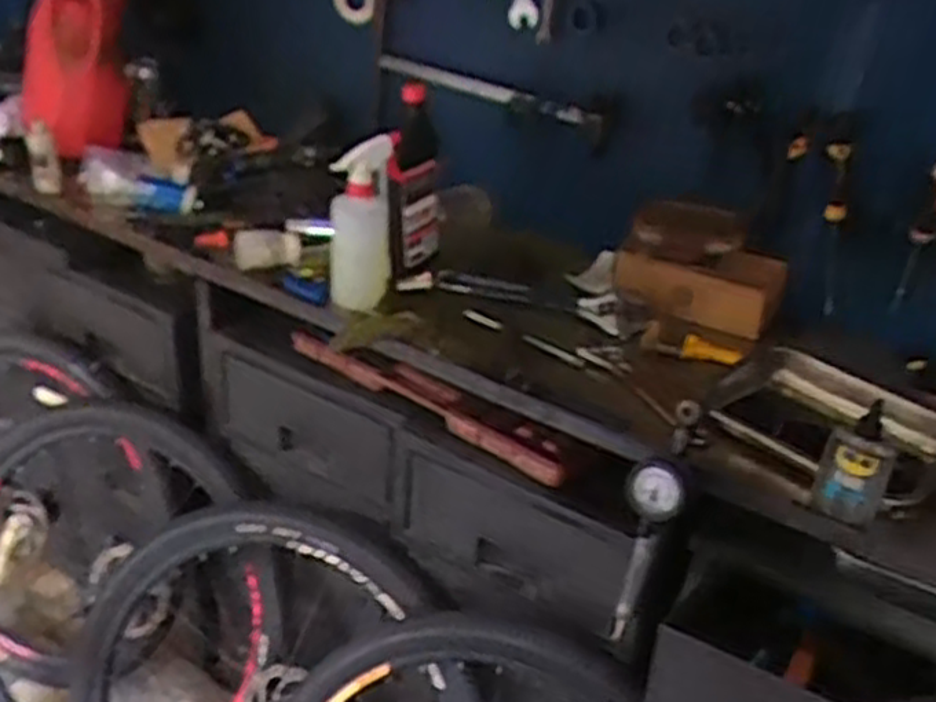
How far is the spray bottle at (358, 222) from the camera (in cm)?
121.3
